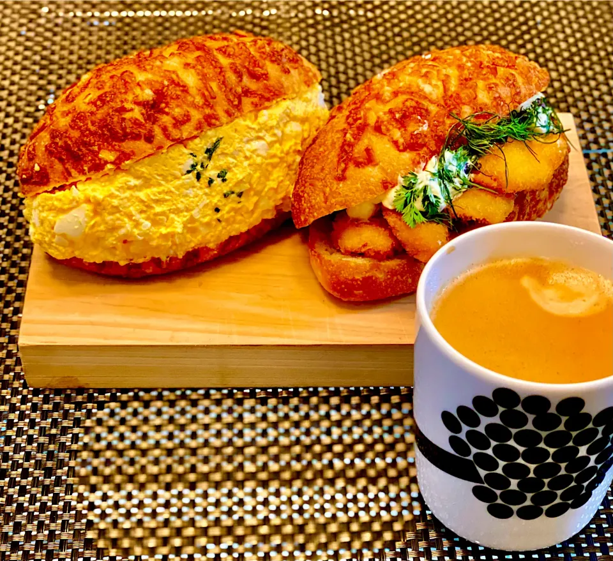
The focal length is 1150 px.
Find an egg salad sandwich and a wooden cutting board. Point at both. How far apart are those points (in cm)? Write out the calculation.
Egg salad sandwich: pixel (170, 154), depth: about 41.7 cm
Wooden cutting board: pixel (229, 319), depth: about 42.6 cm
Offset in the image plane: about 6.3 cm
Depth offset = 42.6 - 41.7 = 0.9 cm
Distance = sqrt(offset in the image plane^2 + depth offset^2) = sqrt(6.3^2 + 0.9^2) = 6.4 cm
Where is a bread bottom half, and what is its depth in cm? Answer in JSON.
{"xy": [404, 265], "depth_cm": 42.1}
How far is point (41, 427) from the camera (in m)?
0.42
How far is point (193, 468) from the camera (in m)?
0.41
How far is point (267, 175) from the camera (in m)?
0.44
